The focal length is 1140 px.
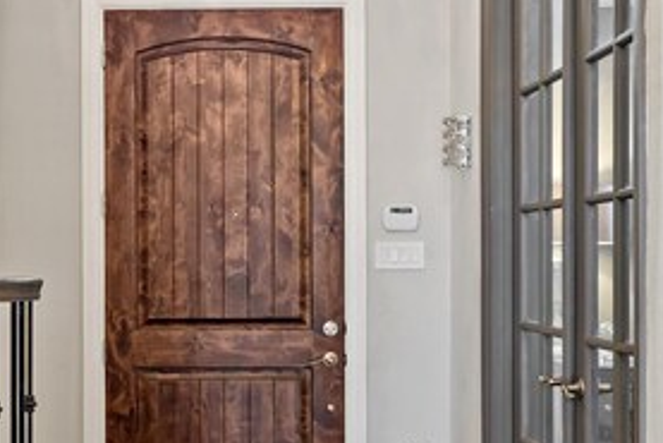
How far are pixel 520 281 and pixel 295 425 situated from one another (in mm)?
1231

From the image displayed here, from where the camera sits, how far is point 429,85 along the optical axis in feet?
15.4

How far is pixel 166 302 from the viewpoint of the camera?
15.1 ft

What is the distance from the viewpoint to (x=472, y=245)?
165 inches

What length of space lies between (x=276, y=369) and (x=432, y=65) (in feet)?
4.54

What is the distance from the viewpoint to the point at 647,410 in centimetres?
254

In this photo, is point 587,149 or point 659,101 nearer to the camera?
point 659,101

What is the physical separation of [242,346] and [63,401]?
0.77 m

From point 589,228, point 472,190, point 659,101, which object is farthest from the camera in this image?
point 472,190

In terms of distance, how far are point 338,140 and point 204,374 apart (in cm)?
110

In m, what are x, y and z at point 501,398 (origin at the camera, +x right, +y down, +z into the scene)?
(0.58, 0.61, 3.94)

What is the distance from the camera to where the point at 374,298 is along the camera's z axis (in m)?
4.62

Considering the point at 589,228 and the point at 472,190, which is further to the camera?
the point at 472,190

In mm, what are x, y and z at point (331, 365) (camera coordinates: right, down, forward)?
(-2, 584, 4612)

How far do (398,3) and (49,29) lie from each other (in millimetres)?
1426

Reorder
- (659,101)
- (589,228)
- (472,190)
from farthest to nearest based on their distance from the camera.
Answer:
(472,190), (589,228), (659,101)

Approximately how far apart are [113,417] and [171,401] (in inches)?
9.6

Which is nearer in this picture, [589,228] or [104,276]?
[589,228]

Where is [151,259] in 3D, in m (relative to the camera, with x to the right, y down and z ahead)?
(-0.73, 0.16, 4.59)

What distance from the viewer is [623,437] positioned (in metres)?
2.87

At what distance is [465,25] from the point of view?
4.41 meters

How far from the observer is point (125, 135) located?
4602 mm

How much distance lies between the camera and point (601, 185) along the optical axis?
309cm
